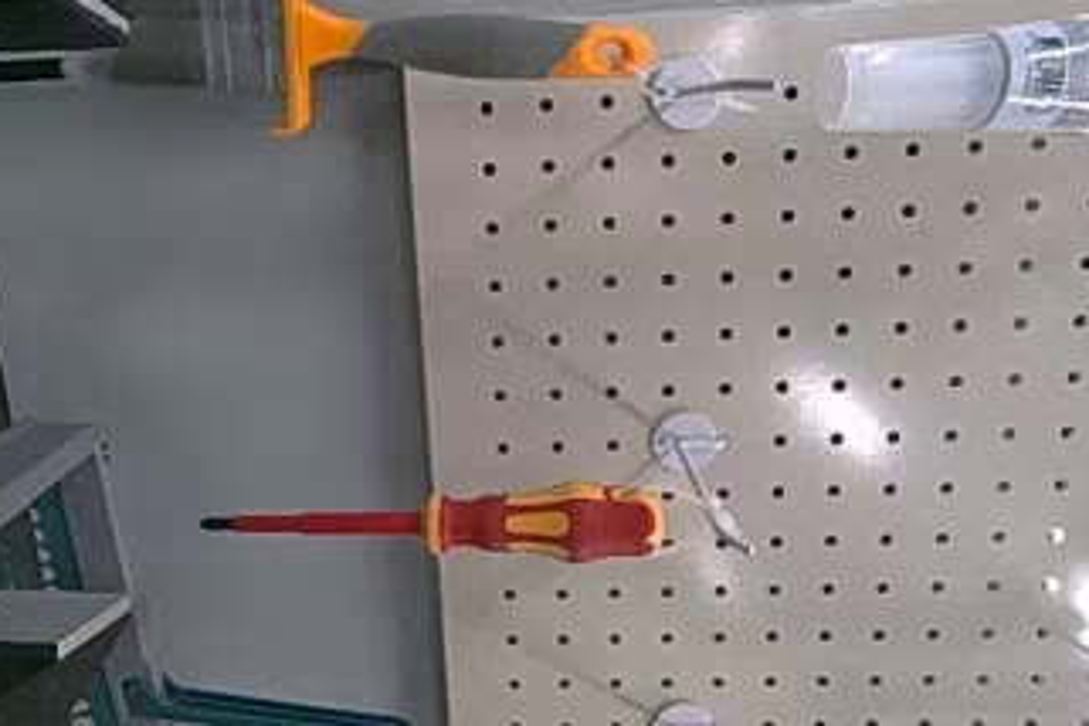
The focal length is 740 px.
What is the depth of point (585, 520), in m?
0.30
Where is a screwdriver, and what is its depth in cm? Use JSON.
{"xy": [578, 520], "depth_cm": 29.8}
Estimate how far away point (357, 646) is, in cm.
45.7
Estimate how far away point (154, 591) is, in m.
0.46
